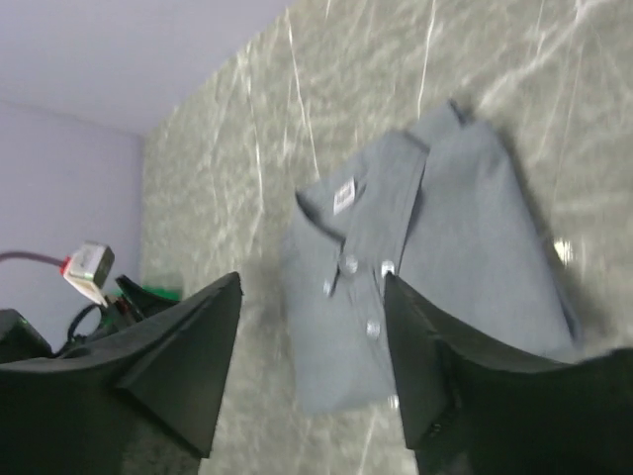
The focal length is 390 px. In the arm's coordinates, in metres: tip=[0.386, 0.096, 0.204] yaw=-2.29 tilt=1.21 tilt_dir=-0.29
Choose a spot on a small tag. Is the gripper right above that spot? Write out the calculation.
Small tag: pixel (343, 198)
Going straight down, the gripper lands at: (519, 288)
Offset right in the picture ≈ -0.151 m
Offset up in the picture ≈ 0.088 m
Picture right, in the arm's axes = (cos(yaw), sin(yaw)) = (cos(-2.29), sin(-2.29)) = (-0.659, -0.752)
Picture up, in the arm's axes = (-sin(yaw), cos(yaw)) = (0.752, -0.659)
Move = offset right × picture right + offset up × picture up = -0.151 × (-0.659, -0.752) + 0.088 × (0.752, -0.659) = (0.166, 0.056) m
Goal = tip + move = (0.386, 0.096) + (0.166, 0.056) = (0.552, 0.152) m
Length of the move = √(0.166² + 0.056²) = 0.175 m
Lined up (within 0.02 m)? 0.175 ≥ 0.02, so no
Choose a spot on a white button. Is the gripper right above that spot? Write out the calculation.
White button: pixel (372, 326)
Going straight down, the gripper lands at: (519, 288)
Offset right in the picture ≈ -0.129 m
Offset up in the picture ≈ -0.033 m
Picture right, in the arm's axes = (cos(yaw), sin(yaw)) = (cos(-2.29), sin(-2.29)) = (-0.659, -0.752)
Picture up, in the arm's axes = (-sin(yaw), cos(yaw)) = (0.752, -0.659)
Move = offset right × picture right + offset up × picture up = -0.129 × (-0.659, -0.752) + (-0.033) × (0.752, -0.659) = (0.060, 0.119) m
Goal = tip + move = (0.386, 0.096) + (0.060, 0.119) = (0.446, 0.215) m
Length of the move = √(0.060² + 0.119²) = 0.133 m
Lined up (within 0.02 m)? 0.133 ≥ 0.02, so no
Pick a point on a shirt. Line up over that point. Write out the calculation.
Shirt: pixel (425, 207)
Going straight down, the gripper lands at: (519, 288)
Offset right in the picture ≈ -0.070 m
Offset up in the picture ≈ 0.070 m
Picture right, in the arm's axes = (cos(yaw), sin(yaw)) = (cos(-2.29), sin(-2.29)) = (-0.659, -0.752)
Picture up, in the arm's axes = (-sin(yaw), cos(yaw)) = (0.752, -0.659)
Move = offset right × picture right + offset up × picture up = -0.070 × (-0.659, -0.752) + 0.070 × (0.752, -0.659) = (0.099, 0.007) m
Goal = tip + move = (0.386, 0.096) + (0.099, 0.007) = (0.485, 0.103) m
Length of the move = √(0.099² + 0.007²) = 0.099 m
Lined up before moving (within 0.02 m)? 0.099 ≥ 0.02, so no
